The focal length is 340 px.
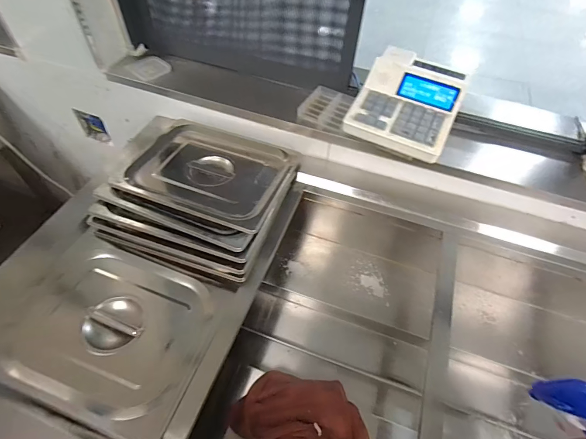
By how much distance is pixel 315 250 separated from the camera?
874mm

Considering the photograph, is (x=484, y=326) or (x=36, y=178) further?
(x=36, y=178)

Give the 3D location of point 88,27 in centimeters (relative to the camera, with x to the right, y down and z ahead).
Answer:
(-46.0, -43.2, 77.5)

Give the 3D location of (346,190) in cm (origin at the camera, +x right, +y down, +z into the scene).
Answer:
(11.8, -6.3, 76.0)

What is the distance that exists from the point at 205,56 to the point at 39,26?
0.39 metres

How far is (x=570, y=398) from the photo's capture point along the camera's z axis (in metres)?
0.35

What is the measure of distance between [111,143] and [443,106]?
97.8 cm

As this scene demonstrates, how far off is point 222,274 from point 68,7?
0.67 meters

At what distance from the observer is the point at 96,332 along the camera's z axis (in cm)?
55.5

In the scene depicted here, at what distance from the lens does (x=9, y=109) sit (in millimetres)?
1168

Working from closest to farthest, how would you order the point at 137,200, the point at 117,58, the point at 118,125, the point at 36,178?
the point at 137,200 < the point at 117,58 < the point at 118,125 < the point at 36,178

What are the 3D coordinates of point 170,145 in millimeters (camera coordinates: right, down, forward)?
(-296, -178, 829)

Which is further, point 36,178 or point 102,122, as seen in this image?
point 36,178

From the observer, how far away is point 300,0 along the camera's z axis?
103.4 centimetres

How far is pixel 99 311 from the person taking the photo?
0.58 m

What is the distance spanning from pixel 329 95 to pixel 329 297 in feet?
1.59

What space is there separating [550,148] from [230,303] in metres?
0.75

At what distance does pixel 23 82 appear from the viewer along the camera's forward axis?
1.02 meters

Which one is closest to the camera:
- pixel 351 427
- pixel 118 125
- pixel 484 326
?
pixel 351 427

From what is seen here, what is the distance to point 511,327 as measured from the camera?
79.3cm

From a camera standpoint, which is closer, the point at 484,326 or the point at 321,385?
the point at 321,385

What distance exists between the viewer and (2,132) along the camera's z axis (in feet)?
3.99

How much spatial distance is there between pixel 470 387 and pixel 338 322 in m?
0.31
